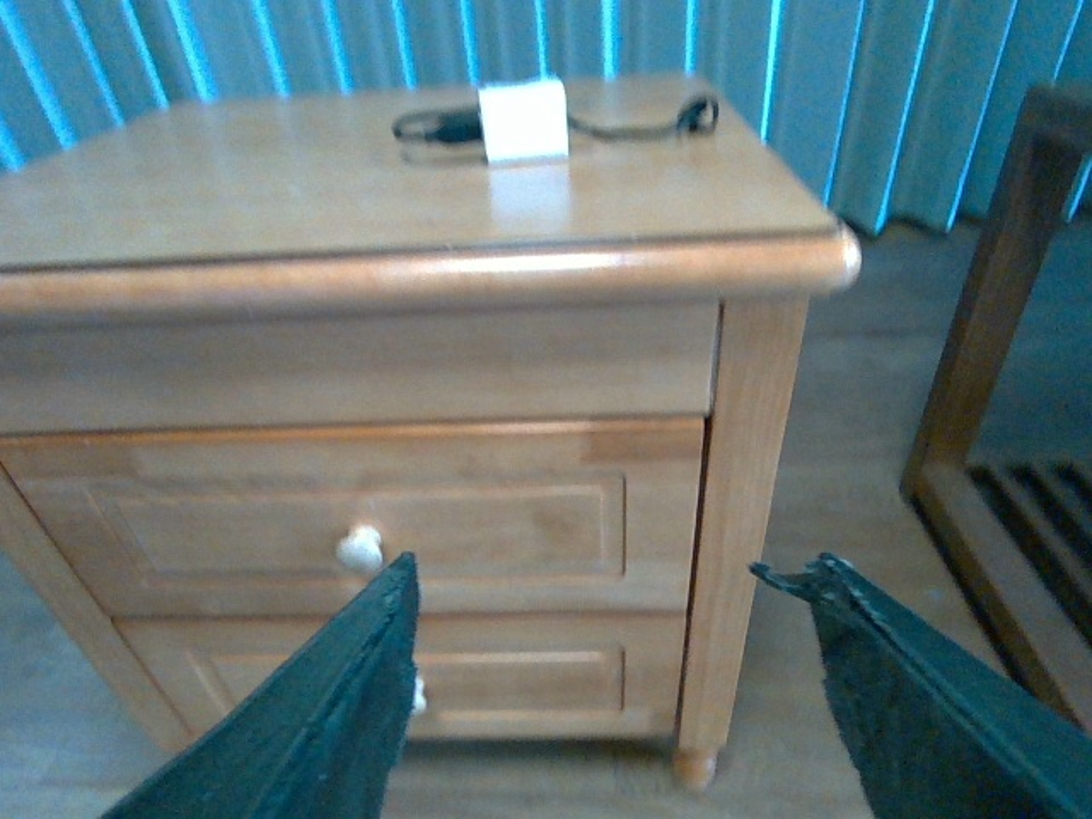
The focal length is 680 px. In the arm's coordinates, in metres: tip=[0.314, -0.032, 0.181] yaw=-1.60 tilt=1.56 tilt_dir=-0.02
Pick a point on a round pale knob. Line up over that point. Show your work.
Round pale knob: at (362, 546)
Where the gripper would land: (604, 680)
Offset right in the picture ≈ -0.122 m
Offset up in the picture ≈ 0.206 m
Picture right, in the arm's axes = (cos(yaw), sin(yaw)) = (cos(-1.60), sin(-1.60)) = (-0.029, -1.000)
Picture up, in the arm's axes = (-sin(yaw), cos(yaw)) = (1.000, -0.029)
Move = offset right × picture right + offset up × picture up = -0.122 × (-0.029, -1.000) + 0.206 × (1.000, -0.029) = (0.210, 0.116) m
New position = tip + move = (0.314, -0.032) + (0.210, 0.116) = (0.524, 0.084) m
Length of the move = √(0.210² + 0.116²) = 0.240 m
Lined up already (within 0.02 m)? 0.240 ≥ 0.02, so no
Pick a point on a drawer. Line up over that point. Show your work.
Drawer: at (521, 516)
Where the gripper would land: (604, 680)
Offset right in the picture ≈ -0.035 m
Offset up in the picture ≈ 0.215 m
Picture right, in the arm's axes = (cos(yaw), sin(yaw)) = (cos(-1.60), sin(-1.60)) = (-0.029, -1.000)
Picture up, in the arm's axes = (-sin(yaw), cos(yaw)) = (1.000, -0.029)
Move = offset right × picture right + offset up × picture up = -0.035 × (-0.029, -1.000) + 0.215 × (1.000, -0.029) = (0.216, 0.029) m
New position = tip + move = (0.314, -0.032) + (0.216, 0.029) = (0.530, -0.003) m
Length of the move = √(0.216² + 0.029²) = 0.218 m
Lined up already (within 0.02 m)? 0.218 ≥ 0.02, so no
